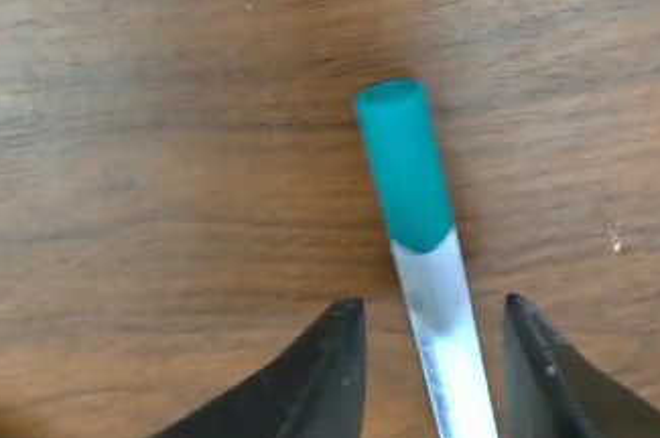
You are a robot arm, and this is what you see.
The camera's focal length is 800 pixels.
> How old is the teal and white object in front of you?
I can't tell its age from the photo.
> For my lab report, what is the width of the teal cap at (409, 163) in millimeters?
Around 13mm across.
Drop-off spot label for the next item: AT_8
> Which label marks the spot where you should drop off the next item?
The drop-off spot is labelled AT_8.
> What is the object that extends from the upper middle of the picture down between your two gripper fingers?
A capped marker pen
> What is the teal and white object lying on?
It is lying on a brown wood-grain surface.
> What would a ruler say the teal cap at (409, 163) is, lengthwise in millimeters?
Probably 33mm.
